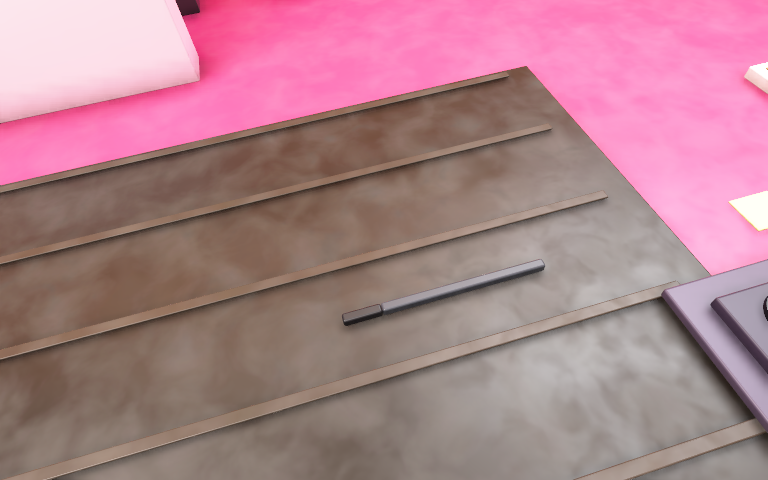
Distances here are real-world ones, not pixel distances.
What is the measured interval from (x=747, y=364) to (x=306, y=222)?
0.333m

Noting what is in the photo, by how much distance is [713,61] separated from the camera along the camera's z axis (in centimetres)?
52.7

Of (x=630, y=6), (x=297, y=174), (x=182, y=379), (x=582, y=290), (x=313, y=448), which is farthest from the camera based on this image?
(x=630, y=6)

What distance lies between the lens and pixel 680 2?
613 millimetres

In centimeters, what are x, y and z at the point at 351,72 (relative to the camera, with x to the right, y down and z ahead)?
(-4.0, -20.5, 56.6)

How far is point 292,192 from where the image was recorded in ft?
1.398

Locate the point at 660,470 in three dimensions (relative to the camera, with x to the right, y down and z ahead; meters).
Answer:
(0.161, 0.134, 0.269)

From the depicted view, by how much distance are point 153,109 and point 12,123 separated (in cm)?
17.0

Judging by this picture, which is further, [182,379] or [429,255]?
[429,255]

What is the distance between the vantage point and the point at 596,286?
34.7 centimetres

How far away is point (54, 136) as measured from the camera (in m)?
0.528

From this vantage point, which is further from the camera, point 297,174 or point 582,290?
point 297,174

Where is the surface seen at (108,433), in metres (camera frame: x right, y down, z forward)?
(-0.182, 0.128, 0.304)

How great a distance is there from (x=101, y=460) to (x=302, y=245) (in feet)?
0.656

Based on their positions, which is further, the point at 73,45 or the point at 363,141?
the point at 73,45

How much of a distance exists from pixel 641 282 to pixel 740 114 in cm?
26.3

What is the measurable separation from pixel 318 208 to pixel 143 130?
25.7 centimetres

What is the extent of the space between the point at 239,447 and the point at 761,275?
1.241ft

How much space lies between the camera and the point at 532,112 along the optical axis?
1.569 ft

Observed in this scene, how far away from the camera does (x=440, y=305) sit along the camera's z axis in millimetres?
346

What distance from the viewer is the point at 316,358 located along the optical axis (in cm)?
32.7

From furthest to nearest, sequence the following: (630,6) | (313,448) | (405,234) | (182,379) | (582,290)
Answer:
(630,6) → (405,234) → (582,290) → (182,379) → (313,448)

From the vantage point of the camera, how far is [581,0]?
2.084 feet
